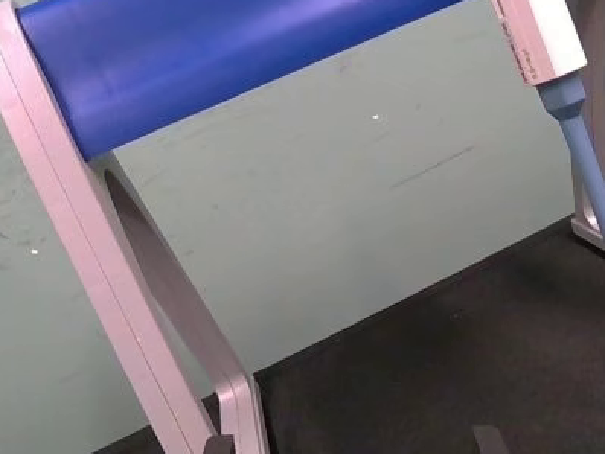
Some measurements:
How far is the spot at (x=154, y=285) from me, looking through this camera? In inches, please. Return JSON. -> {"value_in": 13.2}
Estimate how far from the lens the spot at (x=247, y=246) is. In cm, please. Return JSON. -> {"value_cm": 68.9}
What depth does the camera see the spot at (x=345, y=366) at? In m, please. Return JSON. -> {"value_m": 0.393}
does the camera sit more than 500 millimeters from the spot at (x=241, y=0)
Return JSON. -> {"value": false}
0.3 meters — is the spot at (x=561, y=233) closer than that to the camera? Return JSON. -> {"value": false}
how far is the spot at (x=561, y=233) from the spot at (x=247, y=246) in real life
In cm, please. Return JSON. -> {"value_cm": 36.6}
